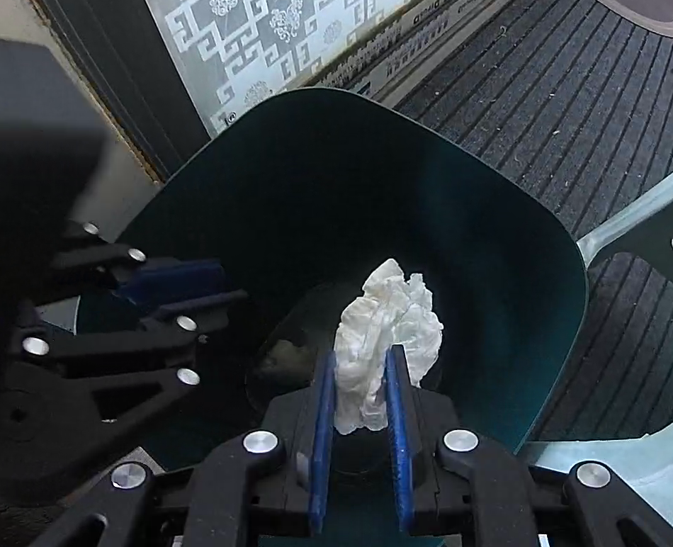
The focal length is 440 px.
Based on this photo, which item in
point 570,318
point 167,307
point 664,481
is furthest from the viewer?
point 570,318

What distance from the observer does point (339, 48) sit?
43.1 cm

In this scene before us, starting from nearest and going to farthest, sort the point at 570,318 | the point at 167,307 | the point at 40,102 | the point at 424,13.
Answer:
1. the point at 40,102
2. the point at 167,307
3. the point at 570,318
4. the point at 424,13

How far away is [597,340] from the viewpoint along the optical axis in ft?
1.520

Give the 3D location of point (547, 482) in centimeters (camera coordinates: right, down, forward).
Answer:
(4.0, 4.1, 7.0)

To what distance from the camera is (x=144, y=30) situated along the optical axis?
0.755 ft

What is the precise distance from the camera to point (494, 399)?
248 millimetres

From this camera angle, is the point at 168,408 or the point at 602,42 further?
the point at 602,42

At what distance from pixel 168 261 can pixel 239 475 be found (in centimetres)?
14.0

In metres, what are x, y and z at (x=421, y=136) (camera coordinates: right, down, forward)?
(0.048, -0.078, 0.236)

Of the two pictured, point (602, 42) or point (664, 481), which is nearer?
point (664, 481)

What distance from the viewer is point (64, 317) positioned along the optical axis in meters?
0.285

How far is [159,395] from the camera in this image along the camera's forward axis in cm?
12.8

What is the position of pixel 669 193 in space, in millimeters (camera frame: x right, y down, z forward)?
(219, -49, 222)

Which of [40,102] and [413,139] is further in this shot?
[413,139]

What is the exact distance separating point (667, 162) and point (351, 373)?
2.228ft

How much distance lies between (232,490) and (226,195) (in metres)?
0.227

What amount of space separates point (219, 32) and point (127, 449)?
300 mm

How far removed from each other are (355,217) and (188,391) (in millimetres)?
241

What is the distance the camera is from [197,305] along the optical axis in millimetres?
174

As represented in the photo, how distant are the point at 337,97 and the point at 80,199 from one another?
0.667 ft

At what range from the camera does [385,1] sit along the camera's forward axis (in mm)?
429

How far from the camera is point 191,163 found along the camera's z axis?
0.228 m
